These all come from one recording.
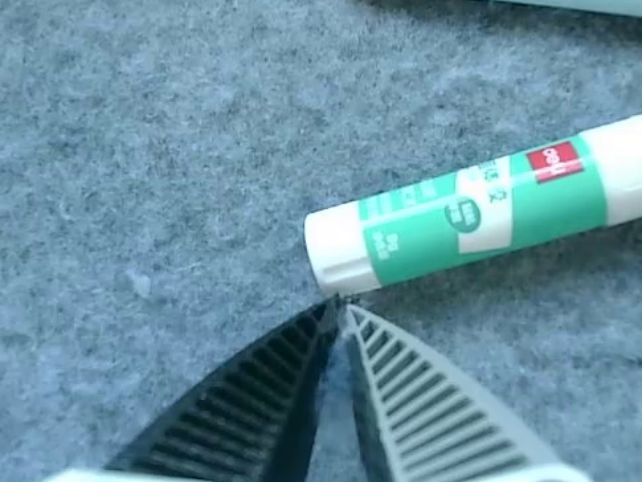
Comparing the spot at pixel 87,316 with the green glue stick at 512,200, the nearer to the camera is the green glue stick at 512,200.
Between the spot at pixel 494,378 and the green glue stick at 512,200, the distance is 4.6 cm.
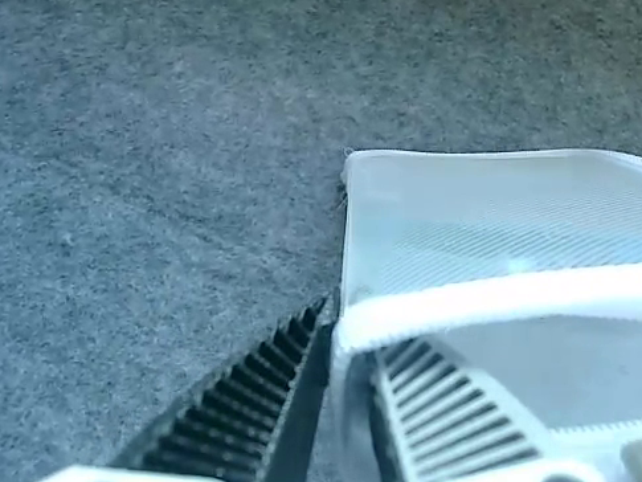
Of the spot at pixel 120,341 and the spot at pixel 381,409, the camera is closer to the spot at pixel 381,409.
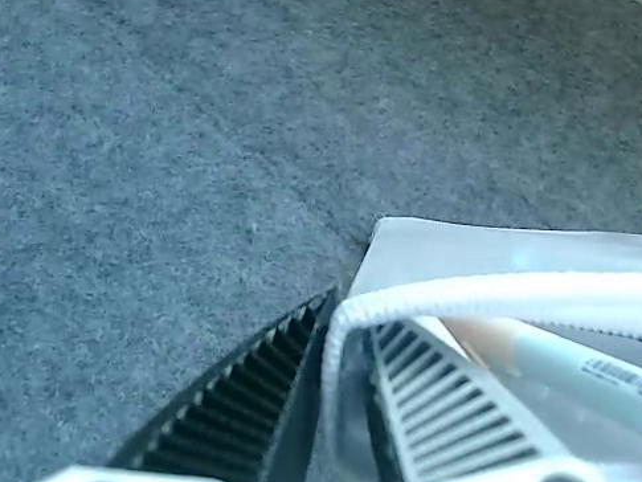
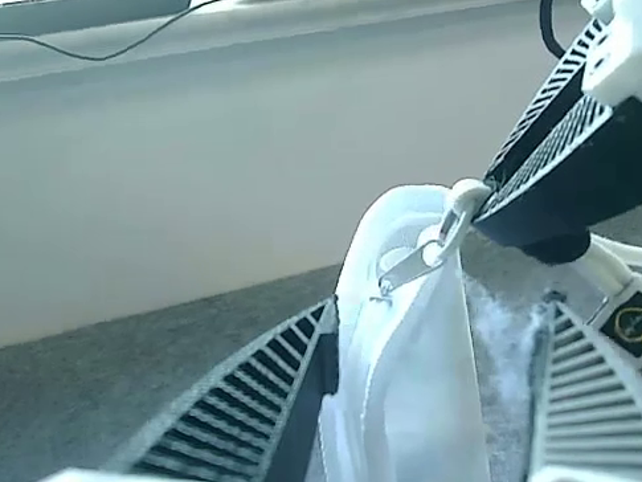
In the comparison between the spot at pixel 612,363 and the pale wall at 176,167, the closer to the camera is the spot at pixel 612,363.
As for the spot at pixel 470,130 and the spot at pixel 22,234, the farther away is the spot at pixel 470,130.
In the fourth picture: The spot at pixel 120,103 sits 53.6 cm from the camera.
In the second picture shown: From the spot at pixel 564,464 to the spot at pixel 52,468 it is 21.3 cm.
